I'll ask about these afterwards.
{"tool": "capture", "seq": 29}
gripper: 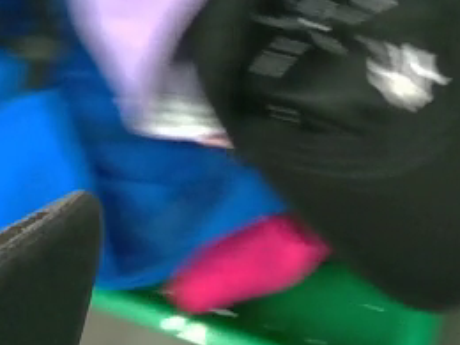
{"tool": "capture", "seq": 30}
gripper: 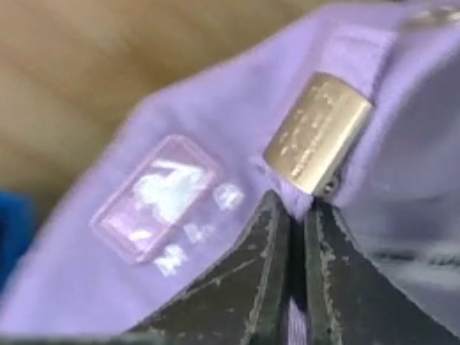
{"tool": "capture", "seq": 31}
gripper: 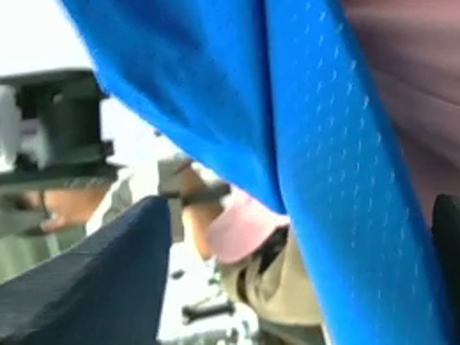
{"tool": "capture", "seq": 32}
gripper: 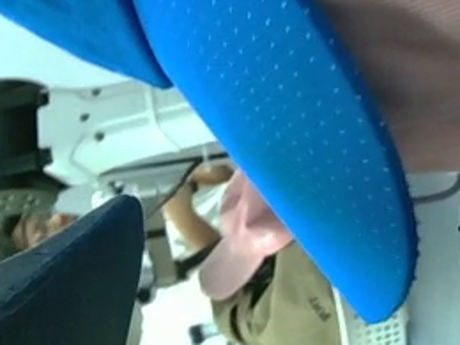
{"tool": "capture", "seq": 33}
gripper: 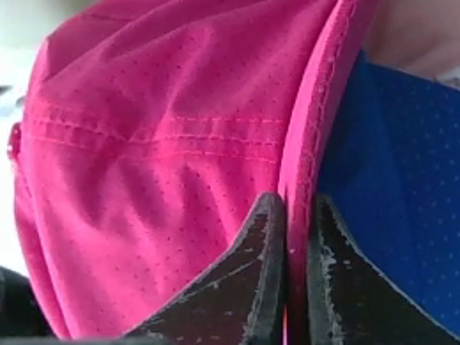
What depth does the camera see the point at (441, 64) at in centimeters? 17.2
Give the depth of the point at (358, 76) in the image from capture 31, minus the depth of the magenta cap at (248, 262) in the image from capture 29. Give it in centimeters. -24.5
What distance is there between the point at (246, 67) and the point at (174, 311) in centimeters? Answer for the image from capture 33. 8.8
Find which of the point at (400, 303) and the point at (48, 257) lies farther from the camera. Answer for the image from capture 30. point at (48, 257)
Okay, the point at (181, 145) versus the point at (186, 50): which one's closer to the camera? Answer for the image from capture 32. point at (186, 50)
